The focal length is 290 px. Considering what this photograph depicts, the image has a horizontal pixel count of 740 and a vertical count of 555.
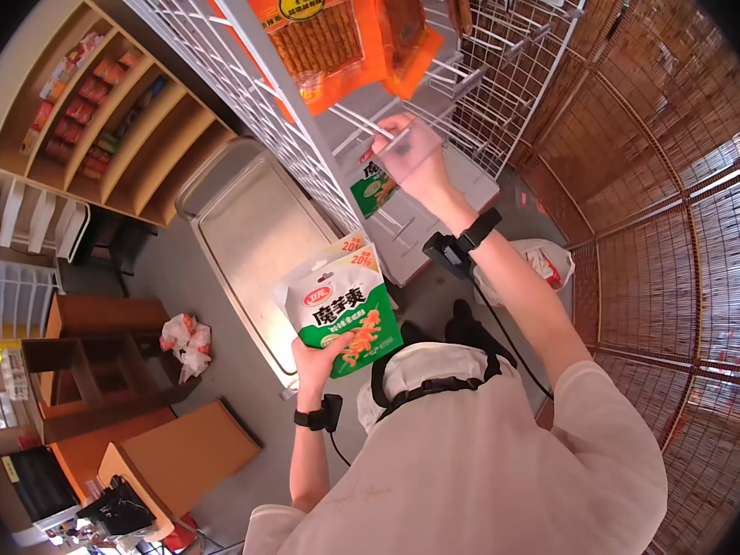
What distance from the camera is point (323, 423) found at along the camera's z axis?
0.451 metres

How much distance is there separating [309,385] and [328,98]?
404 millimetres

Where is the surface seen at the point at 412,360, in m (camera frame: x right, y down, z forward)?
(0.078, 0.152, 0.503)

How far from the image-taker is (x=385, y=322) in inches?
19.00

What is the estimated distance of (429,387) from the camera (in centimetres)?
41.9

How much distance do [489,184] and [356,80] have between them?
106.8 centimetres

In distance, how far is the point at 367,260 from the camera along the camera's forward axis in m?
0.395

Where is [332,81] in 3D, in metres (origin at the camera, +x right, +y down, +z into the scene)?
(-0.040, -0.213, 0.254)

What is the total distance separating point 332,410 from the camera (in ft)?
1.528

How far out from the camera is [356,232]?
41.0cm

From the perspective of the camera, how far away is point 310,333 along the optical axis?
42.2 centimetres

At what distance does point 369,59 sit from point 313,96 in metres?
0.077

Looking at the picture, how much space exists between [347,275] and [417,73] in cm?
30.2

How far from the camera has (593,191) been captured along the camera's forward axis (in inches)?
33.95

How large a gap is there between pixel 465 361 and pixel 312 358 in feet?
0.855

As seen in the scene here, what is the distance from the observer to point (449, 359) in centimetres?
47.9

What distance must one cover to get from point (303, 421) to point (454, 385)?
251 millimetres

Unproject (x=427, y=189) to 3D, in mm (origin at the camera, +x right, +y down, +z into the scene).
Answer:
(72, -109, 335)
